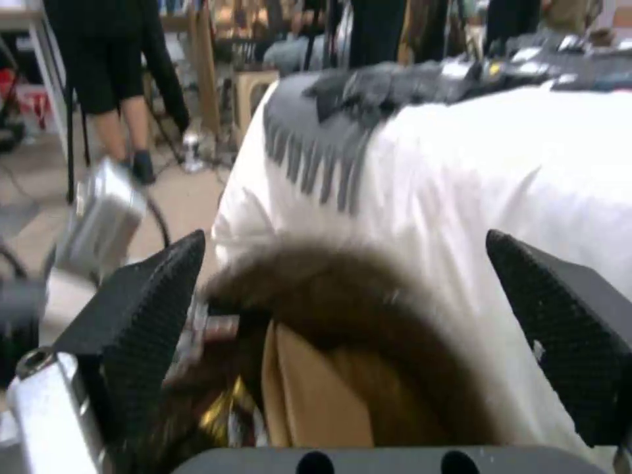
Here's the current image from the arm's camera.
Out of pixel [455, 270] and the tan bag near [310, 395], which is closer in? The tan bag near [310, 395]
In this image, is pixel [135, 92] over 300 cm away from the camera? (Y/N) N
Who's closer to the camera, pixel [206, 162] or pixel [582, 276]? Pixel [582, 276]
